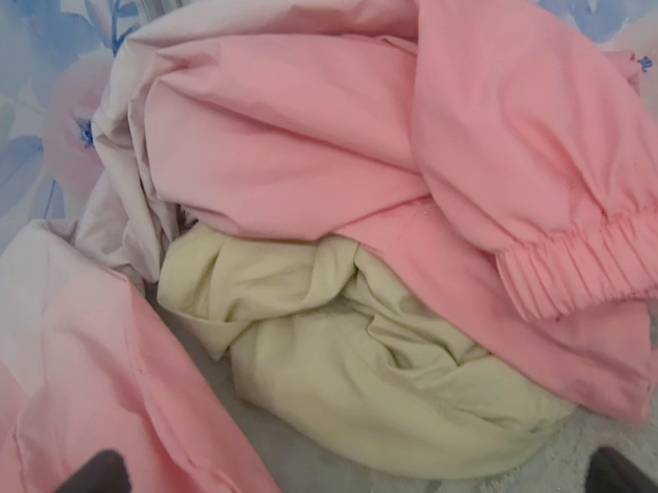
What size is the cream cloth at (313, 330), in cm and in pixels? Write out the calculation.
True size ≈ 22.5 cm
Edges: (184, 234), (503, 472)
Apparent size = √((503 - 184)² + (472 - 234)²) = 398 px
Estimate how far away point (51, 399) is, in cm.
22.8
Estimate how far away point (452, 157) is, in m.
0.204
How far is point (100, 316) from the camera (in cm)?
25.0
